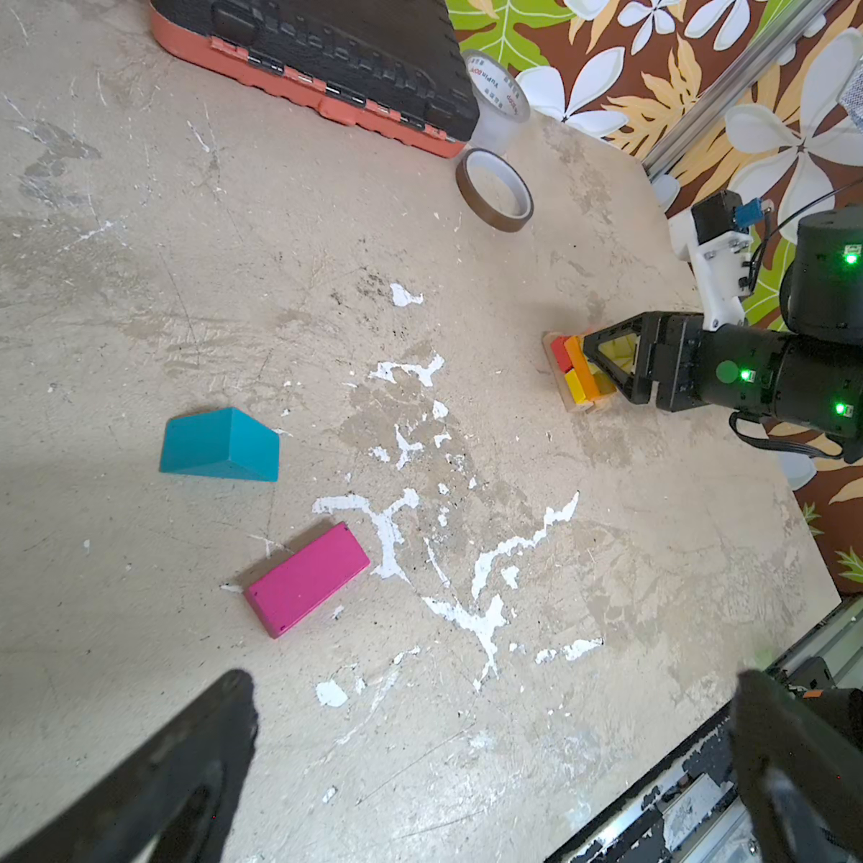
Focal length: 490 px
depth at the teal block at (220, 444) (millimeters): 254
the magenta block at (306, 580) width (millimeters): 28
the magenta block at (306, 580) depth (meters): 0.262
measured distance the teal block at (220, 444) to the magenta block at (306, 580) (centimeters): 8.1
